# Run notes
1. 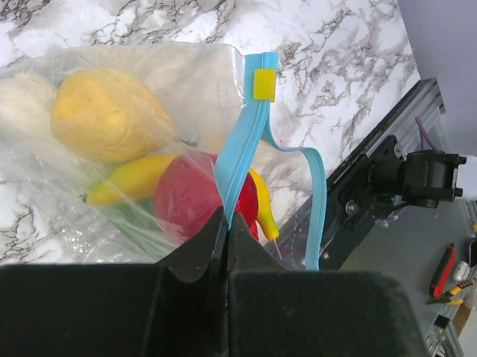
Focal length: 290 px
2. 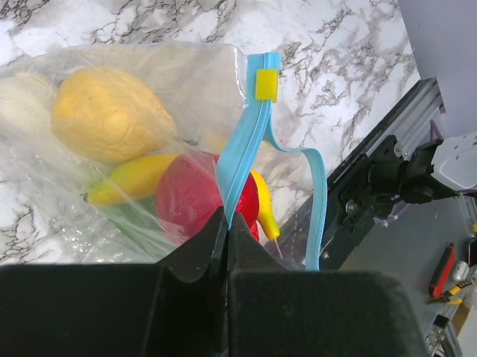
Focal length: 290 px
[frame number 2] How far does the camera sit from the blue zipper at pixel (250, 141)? approx. 130 millimeters
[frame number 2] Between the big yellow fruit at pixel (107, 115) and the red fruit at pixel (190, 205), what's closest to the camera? the red fruit
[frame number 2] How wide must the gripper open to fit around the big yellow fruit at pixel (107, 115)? approx. 91 millimeters
